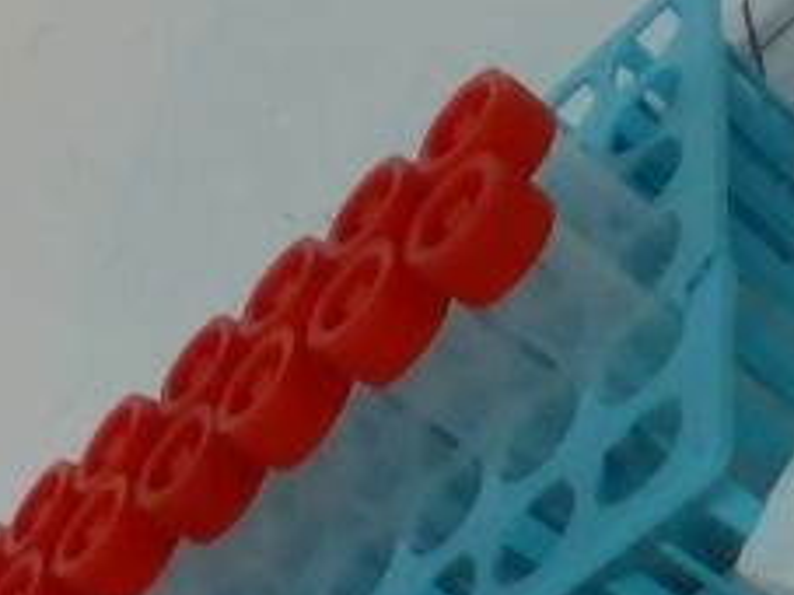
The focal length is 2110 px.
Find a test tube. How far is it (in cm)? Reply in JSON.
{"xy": [494, 113], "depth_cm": 41.5}
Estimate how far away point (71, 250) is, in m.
0.629
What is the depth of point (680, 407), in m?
0.409
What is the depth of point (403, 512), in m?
0.437
